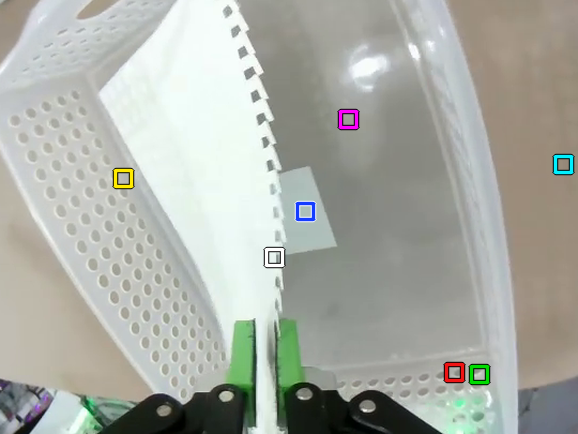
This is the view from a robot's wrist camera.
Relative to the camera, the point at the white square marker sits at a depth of 133 millimeters.
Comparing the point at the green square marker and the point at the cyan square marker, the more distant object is the point at the green square marker.
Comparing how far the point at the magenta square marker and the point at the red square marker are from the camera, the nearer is the point at the magenta square marker.
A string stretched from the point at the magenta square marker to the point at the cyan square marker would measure 115 millimeters.
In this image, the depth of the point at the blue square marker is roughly 218 millimeters.
